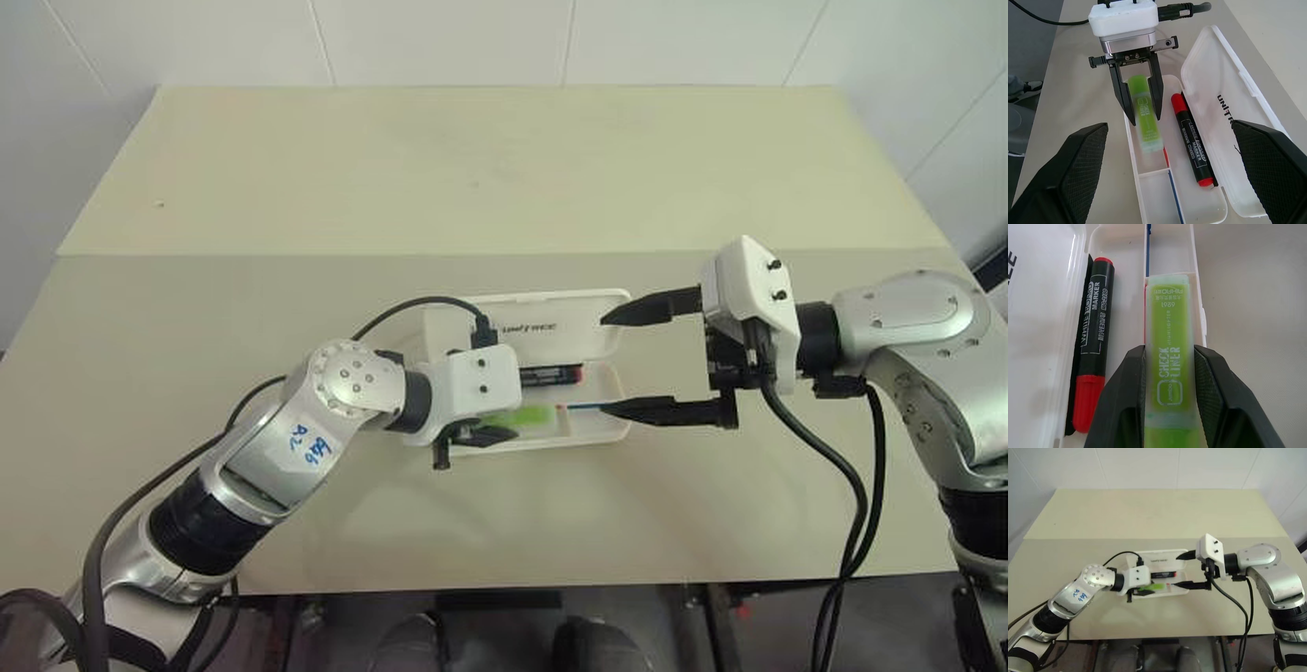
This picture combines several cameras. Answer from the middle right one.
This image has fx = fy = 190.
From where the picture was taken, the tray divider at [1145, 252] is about thirteen centimetres away.
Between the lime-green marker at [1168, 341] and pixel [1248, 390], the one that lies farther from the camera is the lime-green marker at [1168, 341].
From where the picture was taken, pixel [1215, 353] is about eight centimetres away.
